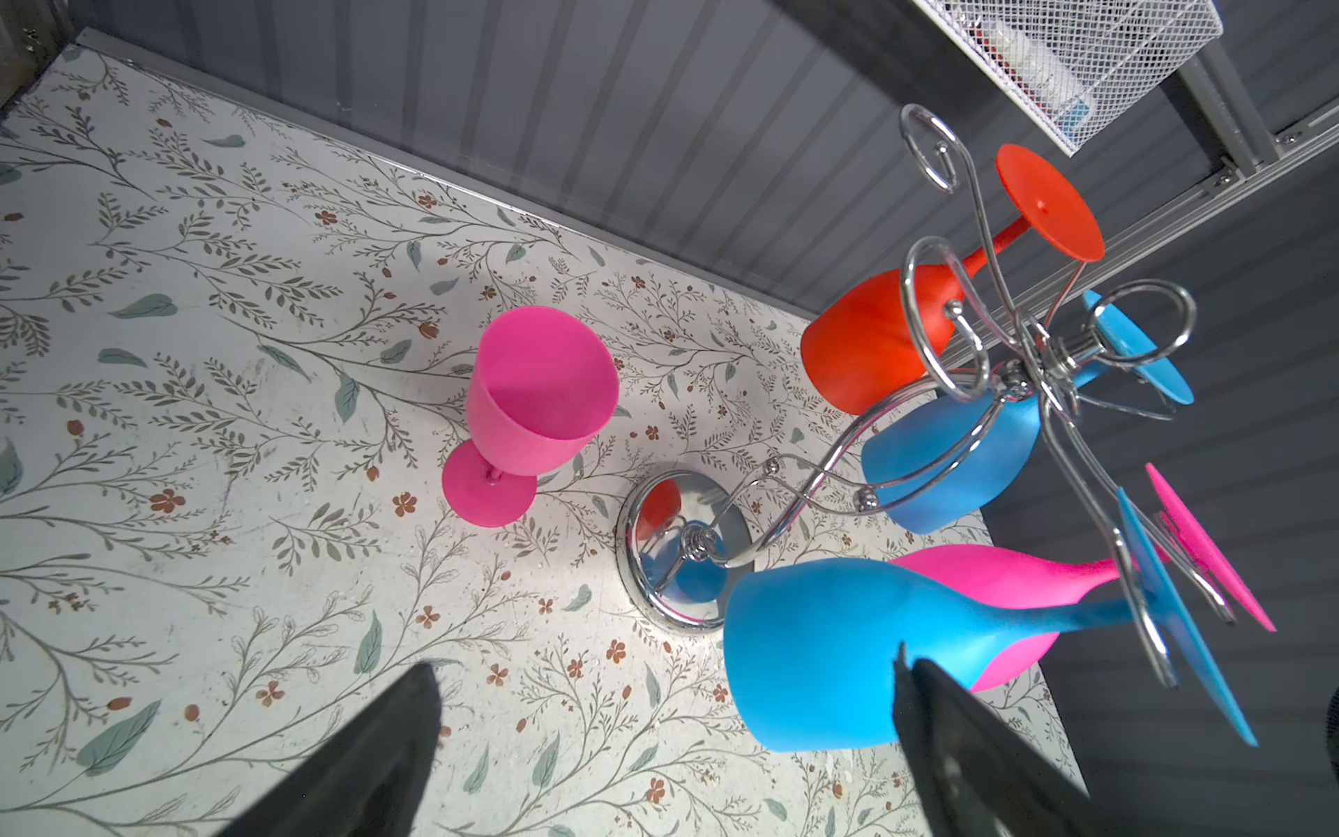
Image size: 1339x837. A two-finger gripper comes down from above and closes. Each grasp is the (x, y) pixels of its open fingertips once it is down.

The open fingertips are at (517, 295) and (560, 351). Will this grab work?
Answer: No

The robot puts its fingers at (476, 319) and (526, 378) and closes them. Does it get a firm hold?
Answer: Yes

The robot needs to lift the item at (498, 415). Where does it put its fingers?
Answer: [[455, 387], [601, 446]]

